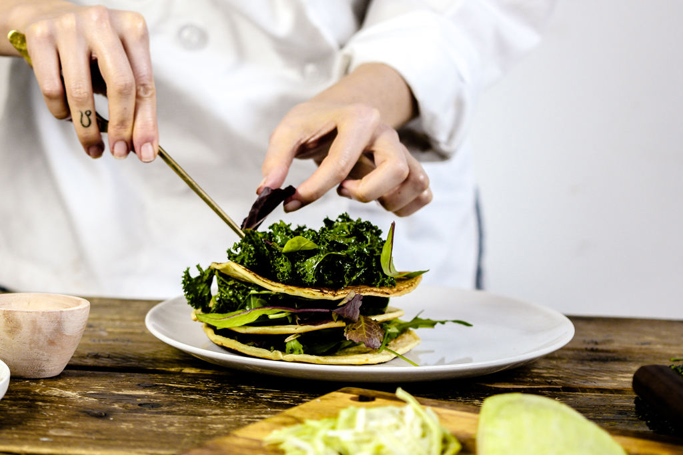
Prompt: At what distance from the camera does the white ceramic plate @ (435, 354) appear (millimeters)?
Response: Close to 519 millimeters.

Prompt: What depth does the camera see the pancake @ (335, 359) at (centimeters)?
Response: 48.6 centimeters or so.

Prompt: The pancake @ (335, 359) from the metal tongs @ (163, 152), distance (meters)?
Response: The distance is about 0.181 meters.

